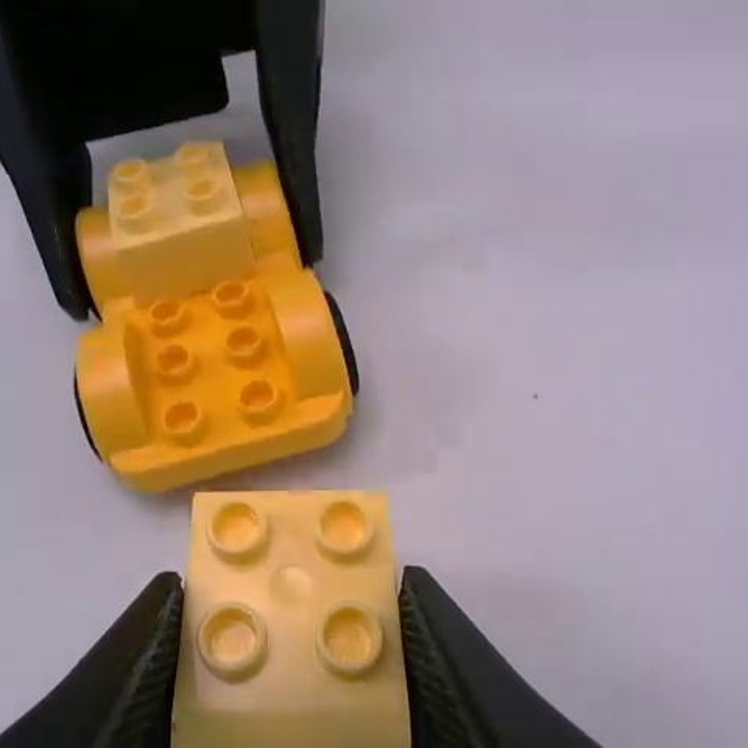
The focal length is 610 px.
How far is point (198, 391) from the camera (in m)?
0.133
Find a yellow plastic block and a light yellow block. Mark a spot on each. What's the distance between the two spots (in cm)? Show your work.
Yellow plastic block: at (290, 663), depth ≈ 8.7 cm
Light yellow block: at (179, 226), depth ≈ 14.1 cm
Gap across the image ≈ 8.0 cm
Depth gap = 14.1 − 8.7 = 5.4 cm
Total distance = √(gap across the image² + depth gap²) = √(8.0² + 5.4²) = 9.7 cm
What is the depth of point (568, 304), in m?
0.164
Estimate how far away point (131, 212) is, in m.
0.147
